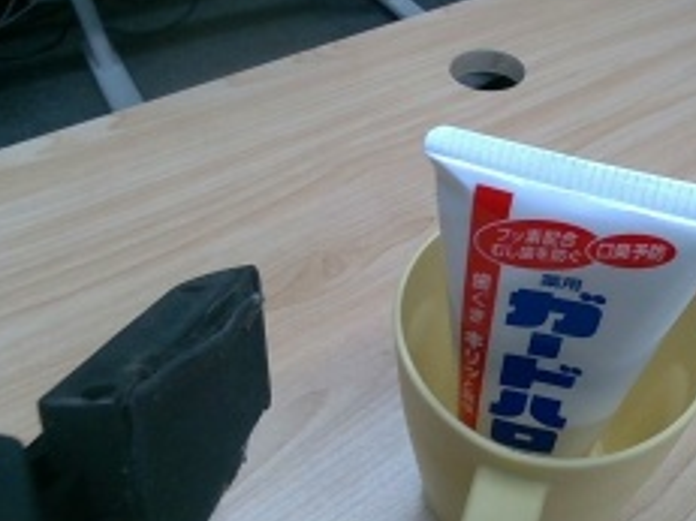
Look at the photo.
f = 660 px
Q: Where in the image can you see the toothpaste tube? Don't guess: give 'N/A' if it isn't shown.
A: (564, 299)
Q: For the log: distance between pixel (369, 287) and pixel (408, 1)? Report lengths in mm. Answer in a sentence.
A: I get 1567 mm.
